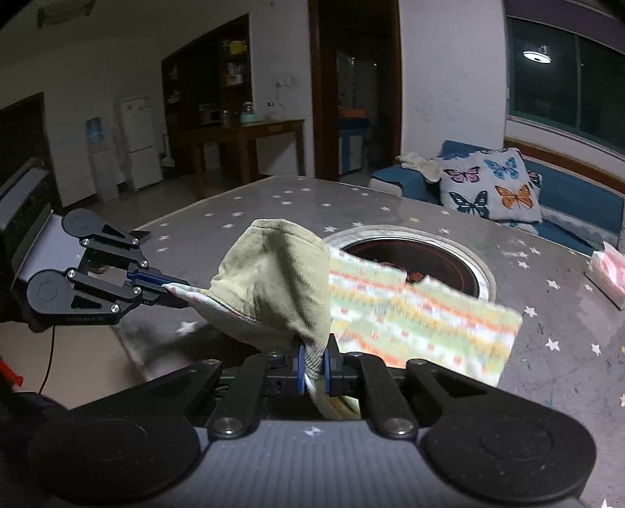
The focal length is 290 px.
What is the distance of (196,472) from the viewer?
0.041 meters

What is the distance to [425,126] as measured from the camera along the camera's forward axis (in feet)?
5.967

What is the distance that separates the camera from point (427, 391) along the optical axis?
0.070m

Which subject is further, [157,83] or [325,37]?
[157,83]

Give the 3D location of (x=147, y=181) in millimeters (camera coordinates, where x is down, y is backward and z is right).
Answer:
(-1352, -3748, -2518)

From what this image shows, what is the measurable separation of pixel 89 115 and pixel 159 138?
1319 millimetres

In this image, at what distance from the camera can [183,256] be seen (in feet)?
1.609

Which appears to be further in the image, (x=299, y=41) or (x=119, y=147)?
(x=119, y=147)

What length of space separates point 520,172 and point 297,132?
1.968 m

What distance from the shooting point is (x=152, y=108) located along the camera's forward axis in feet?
11.596

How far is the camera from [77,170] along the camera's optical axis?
3.118m

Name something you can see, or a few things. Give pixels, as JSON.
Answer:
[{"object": "tissue pack", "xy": [608, 270]}]

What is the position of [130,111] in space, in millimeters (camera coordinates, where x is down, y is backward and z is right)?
(-2236, -3053, -2582)

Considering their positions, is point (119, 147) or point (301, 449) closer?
point (301, 449)

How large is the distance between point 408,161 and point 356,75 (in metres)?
2.991

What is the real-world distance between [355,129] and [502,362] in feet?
11.294

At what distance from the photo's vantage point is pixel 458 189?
4.592 feet

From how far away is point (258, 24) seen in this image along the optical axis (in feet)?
6.972
